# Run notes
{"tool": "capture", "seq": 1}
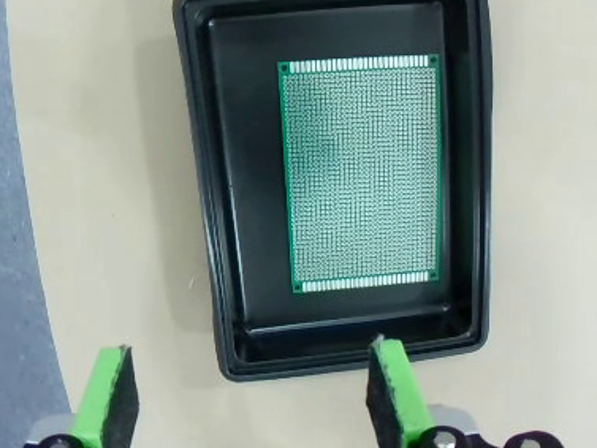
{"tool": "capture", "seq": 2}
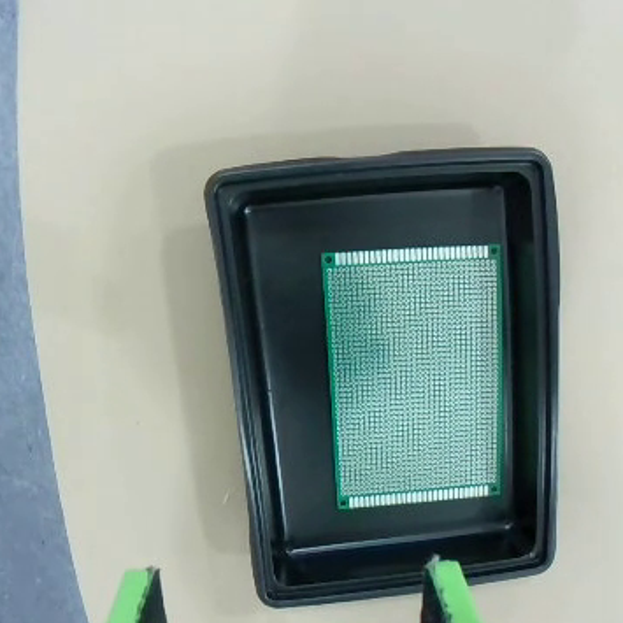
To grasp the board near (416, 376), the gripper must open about 7.9 centimeters.
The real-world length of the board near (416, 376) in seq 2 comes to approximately 11.9 centimeters.
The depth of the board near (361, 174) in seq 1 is 28.1 centimeters.
